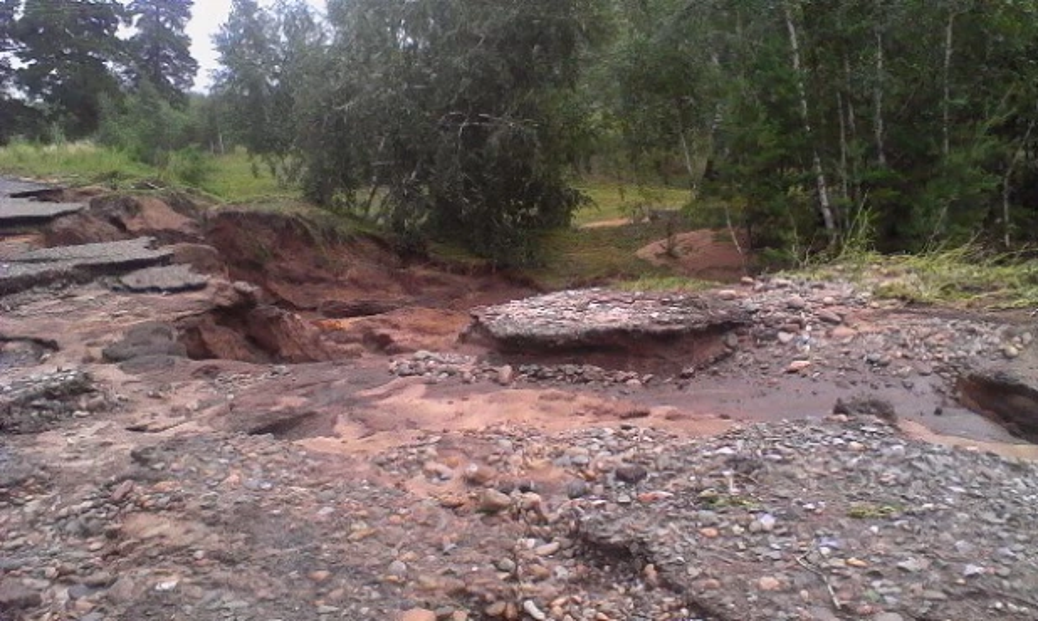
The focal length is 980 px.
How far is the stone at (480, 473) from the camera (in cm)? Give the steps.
Edge pixels: (463, 472), (496, 478)
Actual size ≈ 15.6 cm
Size in pixels = √((496 - 463)² + (478 - 472)²) = 34 px
Distance = focal length · actual size / size in pixels = 980 · 15.6 / 34 = 449.6 cm
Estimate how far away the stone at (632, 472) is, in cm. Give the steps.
Edge pixels: (614, 470), (646, 476)
Actual size ≈ 14.4 cm
Size in pixels = √((646 - 614)² + (476 - 470)²) = 33 px
Distance = focal length · actual size / size in pixels = 980 · 14.4 / 33 = 427.6 cm
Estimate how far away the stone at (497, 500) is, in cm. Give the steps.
Edge pixels: (477, 502), (512, 502)
Actual size ≈ 15.0 cm
Size in pixels = 512 - 477 = 35 px
Distance = focal length · actual size / size in pixels = 980 · 15.0 / 35 = 420.0 cm
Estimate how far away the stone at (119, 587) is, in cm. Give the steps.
Edge pixels: (107, 591), (135, 591)
Actual size ≈ 10.3 cm
Size in pixels = 135 - 107 = 28 px
Distance = focal length · actual size / size in pixels = 980 · 10.3 / 28 = 360.5 cm
